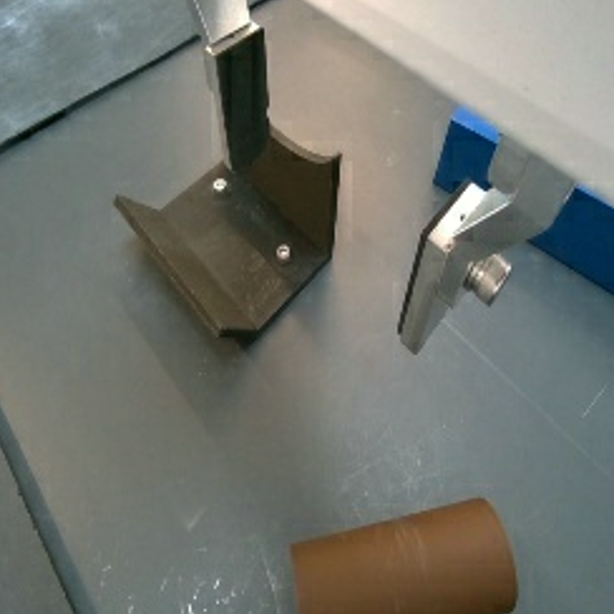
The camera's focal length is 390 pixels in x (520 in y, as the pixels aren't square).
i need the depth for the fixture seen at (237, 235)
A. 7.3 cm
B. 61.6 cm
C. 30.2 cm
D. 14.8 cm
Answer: C
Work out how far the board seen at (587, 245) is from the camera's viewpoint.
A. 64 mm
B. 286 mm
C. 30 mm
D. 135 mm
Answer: B
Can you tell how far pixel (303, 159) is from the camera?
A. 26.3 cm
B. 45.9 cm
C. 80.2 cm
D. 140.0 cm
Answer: A
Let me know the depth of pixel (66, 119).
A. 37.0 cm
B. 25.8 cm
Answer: A
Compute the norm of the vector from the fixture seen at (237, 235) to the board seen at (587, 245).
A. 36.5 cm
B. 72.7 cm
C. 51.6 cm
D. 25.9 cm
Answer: D
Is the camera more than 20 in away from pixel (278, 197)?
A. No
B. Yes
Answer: A
